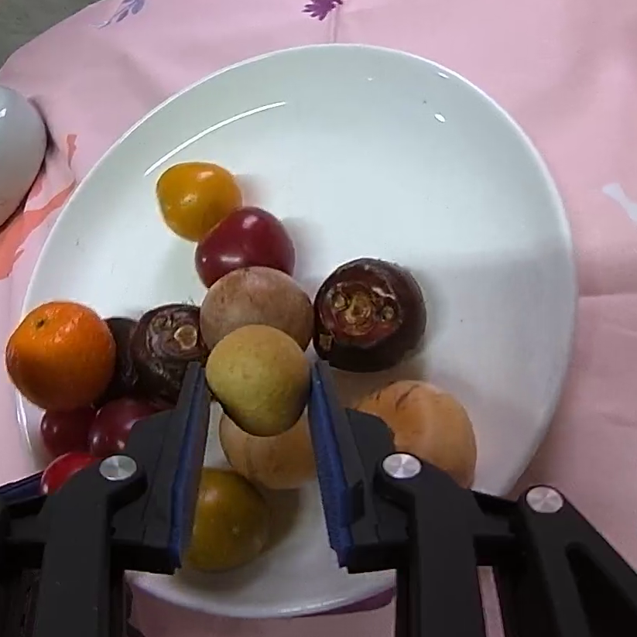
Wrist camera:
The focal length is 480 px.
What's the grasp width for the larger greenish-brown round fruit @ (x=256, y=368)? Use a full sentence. The span of the larger greenish-brown round fruit @ (x=256, y=368) from edge to edge is 2.4 cm.
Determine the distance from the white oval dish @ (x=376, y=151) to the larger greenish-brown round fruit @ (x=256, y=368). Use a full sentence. The vector from the white oval dish @ (x=376, y=151) to the larger greenish-brown round fruit @ (x=256, y=368) has a length of 13.4 cm.
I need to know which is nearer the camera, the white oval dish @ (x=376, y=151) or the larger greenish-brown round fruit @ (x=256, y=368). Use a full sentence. In this photo, of the white oval dish @ (x=376, y=151) and the larger greenish-brown round fruit @ (x=256, y=368), the one closer to the camera is the larger greenish-brown round fruit.
